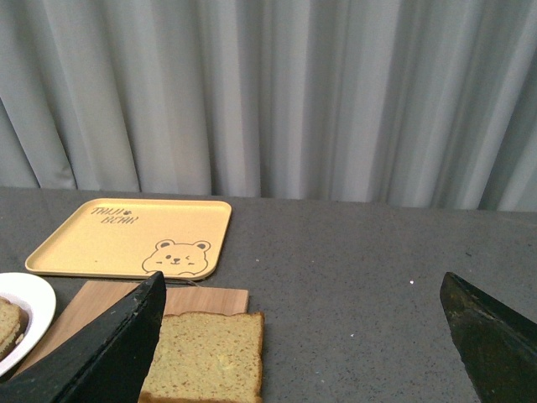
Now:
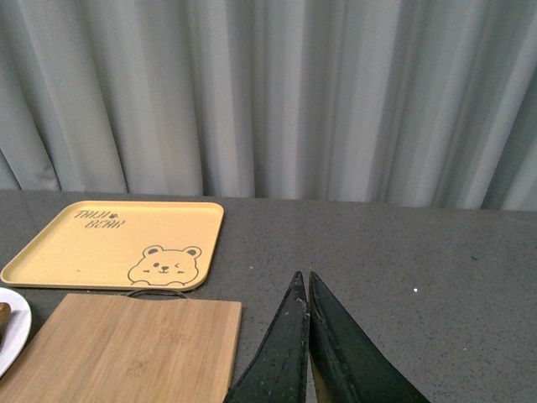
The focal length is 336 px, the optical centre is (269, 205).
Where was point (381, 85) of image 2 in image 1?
[381, 90]
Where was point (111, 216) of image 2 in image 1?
[125, 212]
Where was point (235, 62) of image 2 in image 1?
[244, 69]
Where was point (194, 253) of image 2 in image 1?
[203, 246]
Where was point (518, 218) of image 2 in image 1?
[513, 218]
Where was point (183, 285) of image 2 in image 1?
[193, 275]
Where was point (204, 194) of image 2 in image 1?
[212, 193]
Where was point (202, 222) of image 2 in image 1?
[211, 218]
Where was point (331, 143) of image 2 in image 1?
[333, 145]
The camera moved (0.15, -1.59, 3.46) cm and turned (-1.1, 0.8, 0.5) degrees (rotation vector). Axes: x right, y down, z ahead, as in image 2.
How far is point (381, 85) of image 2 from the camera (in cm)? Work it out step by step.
Same point in image 1: (381, 90)
Lens distortion: small
Without the rotation = (381, 90) rotated by (1.1, -0.8, -0.5) degrees = (376, 82)
Parallax in x = 376 - 381 = -5 px, too small to triangulate
Depth ≈ 56.7 cm
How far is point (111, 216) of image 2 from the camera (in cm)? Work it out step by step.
Same point in image 1: (125, 212)
Lens distortion: small
Without the rotation = (125, 212) rotated by (1.1, -0.8, -0.5) degrees = (119, 207)
Parallax in y = 207 - 216 = -9 px, too small to triangulate
Depth ≈ 63.3 cm
